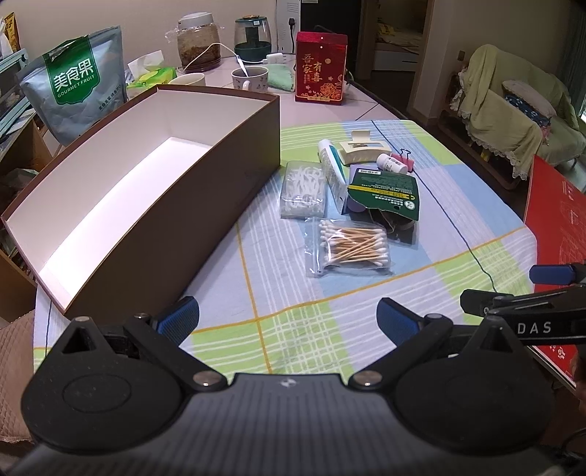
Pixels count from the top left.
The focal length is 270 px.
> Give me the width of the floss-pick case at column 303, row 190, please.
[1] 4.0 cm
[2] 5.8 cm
[2]
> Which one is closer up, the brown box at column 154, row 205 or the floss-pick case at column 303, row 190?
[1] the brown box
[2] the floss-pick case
[1]
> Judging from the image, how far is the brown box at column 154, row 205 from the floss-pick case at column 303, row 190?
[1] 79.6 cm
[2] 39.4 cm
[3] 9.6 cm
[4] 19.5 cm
[4]
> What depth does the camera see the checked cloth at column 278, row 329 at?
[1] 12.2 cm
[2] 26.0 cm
[2]
